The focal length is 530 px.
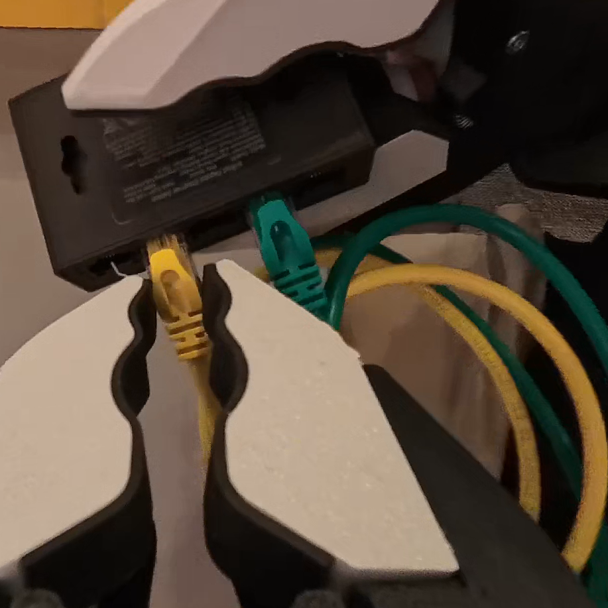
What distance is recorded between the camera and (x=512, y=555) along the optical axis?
0.232ft

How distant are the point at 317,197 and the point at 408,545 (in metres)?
0.103

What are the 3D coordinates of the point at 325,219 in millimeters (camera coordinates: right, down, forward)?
(5, -25, 165)

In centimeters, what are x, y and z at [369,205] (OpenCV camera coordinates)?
(1.7, -3.0, 17.2)

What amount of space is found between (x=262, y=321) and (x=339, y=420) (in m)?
0.028

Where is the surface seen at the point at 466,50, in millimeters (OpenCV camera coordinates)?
(39, -65, 153)

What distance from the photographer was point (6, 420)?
0.242 feet

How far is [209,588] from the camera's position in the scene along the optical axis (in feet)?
1.014

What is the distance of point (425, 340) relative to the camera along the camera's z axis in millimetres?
394

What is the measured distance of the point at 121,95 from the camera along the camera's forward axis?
0.366 ft

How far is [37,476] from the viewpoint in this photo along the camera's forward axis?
0.067 m

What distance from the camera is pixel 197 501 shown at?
0.320 metres

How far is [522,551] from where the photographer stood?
0.072 m

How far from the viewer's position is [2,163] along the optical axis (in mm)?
346
